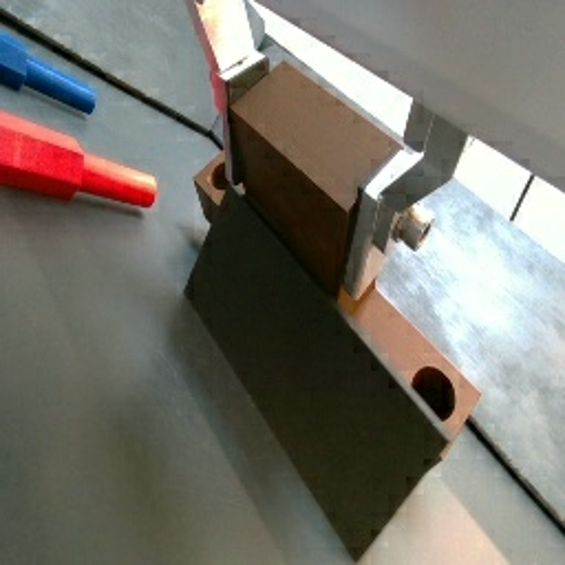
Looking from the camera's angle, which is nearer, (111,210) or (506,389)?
(111,210)

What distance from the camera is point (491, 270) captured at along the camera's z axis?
0.38 meters

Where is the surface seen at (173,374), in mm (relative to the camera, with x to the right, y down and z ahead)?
(-39, 25, 131)

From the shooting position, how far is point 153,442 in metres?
0.11

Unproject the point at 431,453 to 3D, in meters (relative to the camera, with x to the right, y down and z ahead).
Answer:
(0.050, 0.041, 0.111)

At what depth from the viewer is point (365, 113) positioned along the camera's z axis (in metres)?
0.51

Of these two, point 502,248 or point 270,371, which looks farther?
point 502,248

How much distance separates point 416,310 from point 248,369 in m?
0.26

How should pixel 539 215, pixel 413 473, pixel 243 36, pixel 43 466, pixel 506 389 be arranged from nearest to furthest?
1. pixel 43 466
2. pixel 413 473
3. pixel 243 36
4. pixel 506 389
5. pixel 539 215

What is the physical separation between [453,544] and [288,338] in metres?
0.12

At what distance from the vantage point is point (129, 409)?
0.11 metres

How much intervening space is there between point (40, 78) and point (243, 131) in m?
0.18

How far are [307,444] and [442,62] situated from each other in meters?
0.11

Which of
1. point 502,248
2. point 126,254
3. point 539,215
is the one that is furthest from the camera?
point 539,215

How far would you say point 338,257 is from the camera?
12.4cm

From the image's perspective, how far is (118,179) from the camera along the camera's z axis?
0.601ft

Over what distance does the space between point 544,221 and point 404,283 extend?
0.27m

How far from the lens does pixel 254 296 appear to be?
0.497 feet

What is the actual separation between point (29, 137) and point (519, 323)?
0.41 metres

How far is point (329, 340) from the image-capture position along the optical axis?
131mm

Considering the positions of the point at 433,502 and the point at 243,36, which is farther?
the point at 433,502

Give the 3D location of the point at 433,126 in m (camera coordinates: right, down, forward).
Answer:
(0.041, -0.031, 0.089)

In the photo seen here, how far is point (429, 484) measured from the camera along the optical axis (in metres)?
0.19
